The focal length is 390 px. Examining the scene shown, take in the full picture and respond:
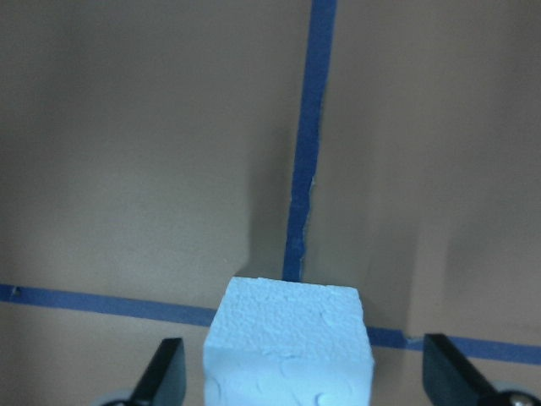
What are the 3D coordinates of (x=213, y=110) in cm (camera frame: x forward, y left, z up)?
(17.4, 2.6, 4.1)

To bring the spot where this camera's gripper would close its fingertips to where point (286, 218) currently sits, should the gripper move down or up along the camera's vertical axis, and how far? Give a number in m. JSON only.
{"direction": "up", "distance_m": 0.050}

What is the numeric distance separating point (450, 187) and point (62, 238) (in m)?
0.185

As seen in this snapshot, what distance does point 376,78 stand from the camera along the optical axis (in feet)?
0.543

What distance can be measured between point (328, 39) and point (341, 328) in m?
0.117

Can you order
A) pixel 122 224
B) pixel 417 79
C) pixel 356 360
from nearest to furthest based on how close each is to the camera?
1. pixel 356 360
2. pixel 417 79
3. pixel 122 224

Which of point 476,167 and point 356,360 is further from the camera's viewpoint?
point 476,167

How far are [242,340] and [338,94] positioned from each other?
10.7 cm

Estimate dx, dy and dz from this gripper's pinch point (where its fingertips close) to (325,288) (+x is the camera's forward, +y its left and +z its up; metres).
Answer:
(0.022, -0.013, 0.018)

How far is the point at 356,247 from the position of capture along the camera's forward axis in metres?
0.182

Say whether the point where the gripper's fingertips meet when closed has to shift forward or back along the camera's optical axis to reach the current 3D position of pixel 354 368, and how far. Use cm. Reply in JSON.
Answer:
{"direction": "back", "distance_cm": 3.0}

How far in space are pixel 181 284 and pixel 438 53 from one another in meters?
0.156

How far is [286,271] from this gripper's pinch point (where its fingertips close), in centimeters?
3.8

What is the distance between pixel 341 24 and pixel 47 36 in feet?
0.422

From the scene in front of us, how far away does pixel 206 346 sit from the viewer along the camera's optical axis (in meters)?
0.135

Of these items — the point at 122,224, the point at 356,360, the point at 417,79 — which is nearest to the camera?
the point at 356,360

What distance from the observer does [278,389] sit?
5.29 inches

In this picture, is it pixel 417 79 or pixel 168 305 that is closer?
pixel 417 79

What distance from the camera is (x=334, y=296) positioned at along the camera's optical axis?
17.5 centimetres

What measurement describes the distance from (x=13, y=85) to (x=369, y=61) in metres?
0.161

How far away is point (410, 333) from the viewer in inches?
7.45

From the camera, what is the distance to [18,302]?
0.205 metres

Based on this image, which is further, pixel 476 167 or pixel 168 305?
pixel 168 305

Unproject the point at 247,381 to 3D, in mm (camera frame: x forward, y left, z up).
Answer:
(135, 9, -61)

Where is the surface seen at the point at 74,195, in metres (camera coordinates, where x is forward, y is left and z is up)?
(0.189, 0.095, 0.003)

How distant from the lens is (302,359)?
13.2cm

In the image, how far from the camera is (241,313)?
156 millimetres
